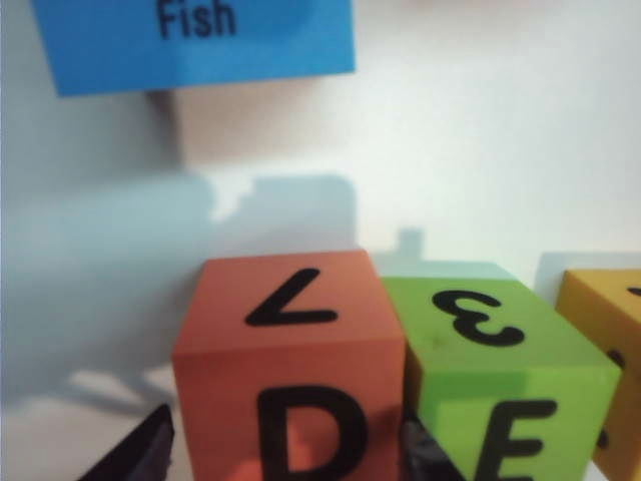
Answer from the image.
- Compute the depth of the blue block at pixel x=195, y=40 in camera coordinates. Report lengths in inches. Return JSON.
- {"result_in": 2.9}
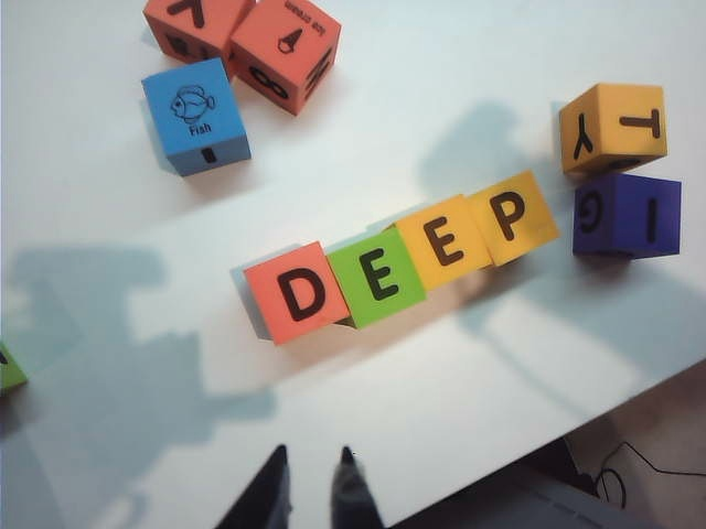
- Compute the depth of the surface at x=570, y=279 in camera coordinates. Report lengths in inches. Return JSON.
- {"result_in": 15.2}
